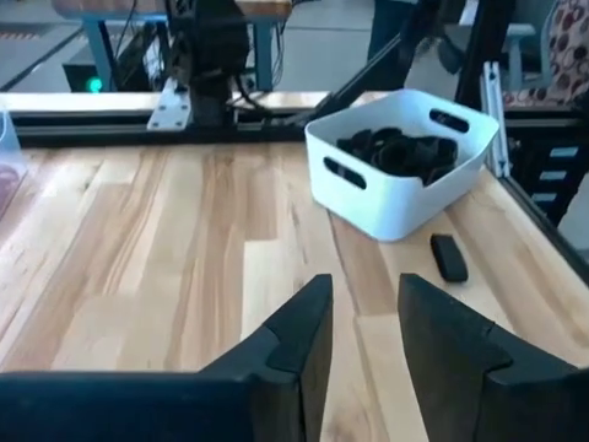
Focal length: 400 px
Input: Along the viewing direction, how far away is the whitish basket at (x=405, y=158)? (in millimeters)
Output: About 420mm.
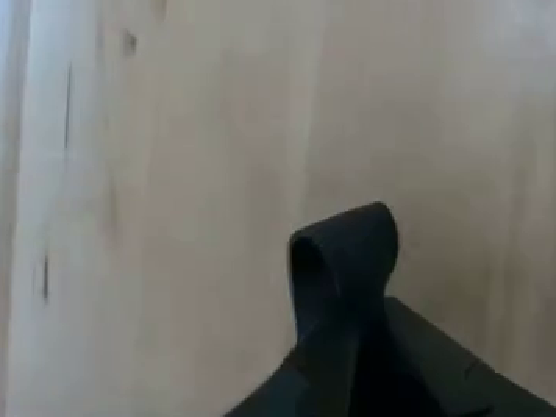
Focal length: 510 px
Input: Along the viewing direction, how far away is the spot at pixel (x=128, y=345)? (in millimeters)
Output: About 146mm.
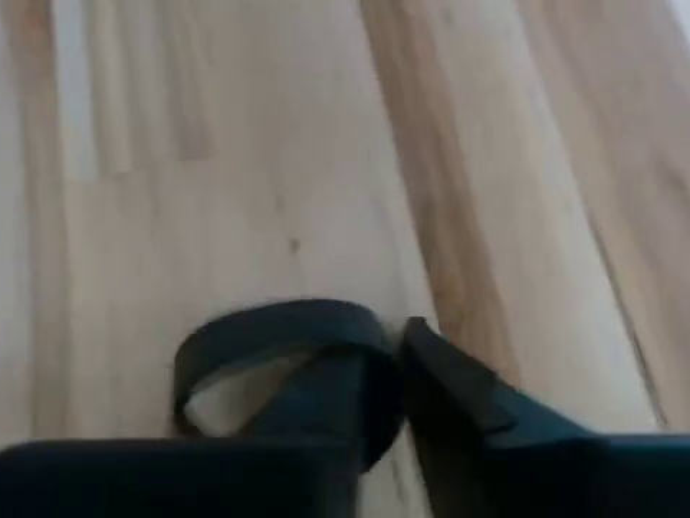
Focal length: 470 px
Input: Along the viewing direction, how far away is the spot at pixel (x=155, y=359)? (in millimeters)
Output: About 110mm.
